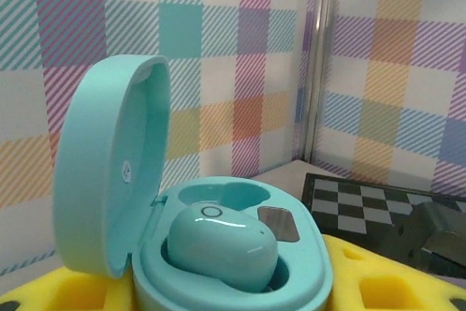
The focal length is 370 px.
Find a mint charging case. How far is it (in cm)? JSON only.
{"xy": [100, 125], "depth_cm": 5.5}
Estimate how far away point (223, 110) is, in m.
0.713
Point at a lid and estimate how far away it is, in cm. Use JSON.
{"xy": [110, 155], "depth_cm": 5.4}
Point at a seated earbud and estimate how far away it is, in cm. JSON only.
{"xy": [214, 241], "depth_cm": 6.3}
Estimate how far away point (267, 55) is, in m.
0.768
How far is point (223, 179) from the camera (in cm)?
10.5
